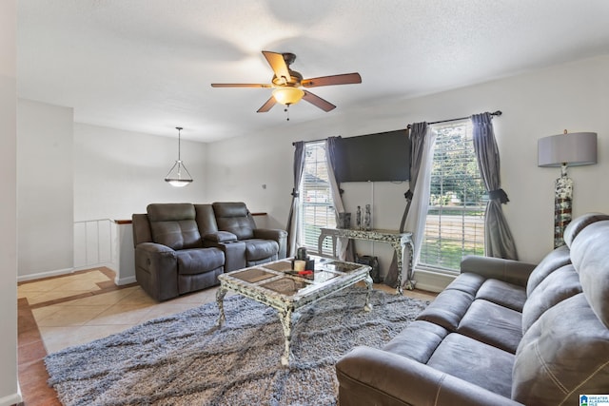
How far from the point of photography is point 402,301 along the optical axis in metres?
3.22

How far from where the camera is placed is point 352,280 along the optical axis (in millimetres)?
2660

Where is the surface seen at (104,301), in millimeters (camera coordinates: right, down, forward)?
(-2352, 1162, 3260)

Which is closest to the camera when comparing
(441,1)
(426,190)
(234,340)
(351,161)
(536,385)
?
(536,385)

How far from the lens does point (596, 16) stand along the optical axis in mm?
2049

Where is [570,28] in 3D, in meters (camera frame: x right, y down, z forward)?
(2.10, -1.38, 2.19)

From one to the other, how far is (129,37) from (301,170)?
3118 millimetres

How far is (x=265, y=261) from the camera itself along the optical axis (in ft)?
14.4

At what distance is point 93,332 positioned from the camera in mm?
2545

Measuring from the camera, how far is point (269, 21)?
2.12m

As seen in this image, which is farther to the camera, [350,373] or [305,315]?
[305,315]

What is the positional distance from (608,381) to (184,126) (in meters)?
6.12

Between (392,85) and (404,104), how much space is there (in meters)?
0.62

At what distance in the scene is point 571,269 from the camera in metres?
1.76

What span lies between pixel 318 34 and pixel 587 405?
8.51 feet

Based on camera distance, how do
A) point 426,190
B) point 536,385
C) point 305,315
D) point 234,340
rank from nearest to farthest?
point 536,385 < point 234,340 < point 305,315 < point 426,190

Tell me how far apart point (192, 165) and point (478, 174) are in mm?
6185

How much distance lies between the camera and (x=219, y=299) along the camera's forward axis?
2574 millimetres

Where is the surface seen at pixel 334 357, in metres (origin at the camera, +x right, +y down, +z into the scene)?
(0.23, 1.18, 2.12)

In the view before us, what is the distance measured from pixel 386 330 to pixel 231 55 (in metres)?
2.95

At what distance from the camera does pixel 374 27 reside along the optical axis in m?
2.19

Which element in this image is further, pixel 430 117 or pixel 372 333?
pixel 430 117

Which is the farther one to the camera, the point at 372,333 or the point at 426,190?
the point at 426,190
